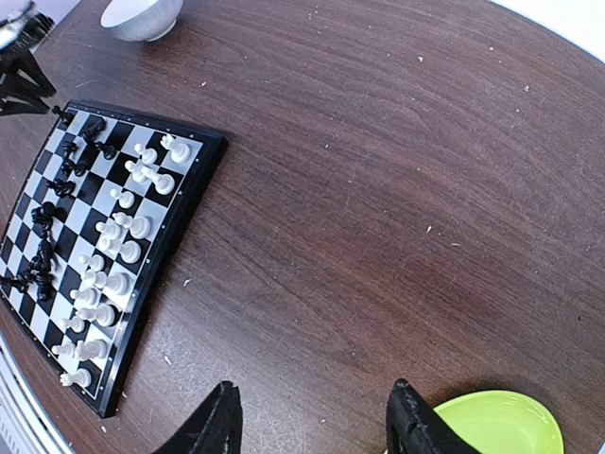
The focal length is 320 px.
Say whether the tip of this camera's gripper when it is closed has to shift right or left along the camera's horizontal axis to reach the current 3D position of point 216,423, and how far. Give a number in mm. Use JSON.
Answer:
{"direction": "left", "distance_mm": 25}

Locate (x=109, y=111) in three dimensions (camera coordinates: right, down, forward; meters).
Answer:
(-0.229, -0.131, 0.307)

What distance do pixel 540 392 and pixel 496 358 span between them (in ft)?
0.17

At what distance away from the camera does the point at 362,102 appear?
0.27m

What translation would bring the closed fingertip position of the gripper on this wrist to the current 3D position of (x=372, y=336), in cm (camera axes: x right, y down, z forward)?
(4.5, 2.4, 12.3)

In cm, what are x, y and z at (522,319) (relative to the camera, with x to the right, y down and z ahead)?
(16.1, 7.1, 19.7)

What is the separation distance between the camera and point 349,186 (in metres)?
0.25

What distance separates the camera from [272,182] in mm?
261

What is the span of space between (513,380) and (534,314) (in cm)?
5.2

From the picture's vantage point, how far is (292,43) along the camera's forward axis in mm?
305

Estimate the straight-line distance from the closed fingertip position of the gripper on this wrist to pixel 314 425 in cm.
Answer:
14.3

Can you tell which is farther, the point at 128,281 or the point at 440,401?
the point at 128,281

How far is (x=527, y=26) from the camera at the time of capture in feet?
0.88

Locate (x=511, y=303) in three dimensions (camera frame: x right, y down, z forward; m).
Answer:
(0.153, 0.058, 0.201)

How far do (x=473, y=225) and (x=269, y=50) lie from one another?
0.863 feet

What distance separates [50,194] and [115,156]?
0.11 metres

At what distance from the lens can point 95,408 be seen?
21.4 centimetres

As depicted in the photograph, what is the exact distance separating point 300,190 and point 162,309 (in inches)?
6.03

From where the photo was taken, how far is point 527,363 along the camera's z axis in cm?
18.6

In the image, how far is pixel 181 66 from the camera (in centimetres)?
32.5

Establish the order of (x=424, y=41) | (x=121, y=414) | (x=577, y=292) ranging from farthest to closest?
1. (x=424, y=41)
2. (x=121, y=414)
3. (x=577, y=292)

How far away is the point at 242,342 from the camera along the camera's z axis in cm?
22.8

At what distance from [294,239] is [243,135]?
10.9cm

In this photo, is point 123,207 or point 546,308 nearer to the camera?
point 546,308

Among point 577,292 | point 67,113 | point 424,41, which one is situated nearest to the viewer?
point 577,292

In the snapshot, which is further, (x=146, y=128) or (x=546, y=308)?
(x=146, y=128)

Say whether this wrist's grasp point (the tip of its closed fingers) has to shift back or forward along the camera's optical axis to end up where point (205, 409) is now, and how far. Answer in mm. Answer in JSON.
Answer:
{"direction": "back", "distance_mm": 19}
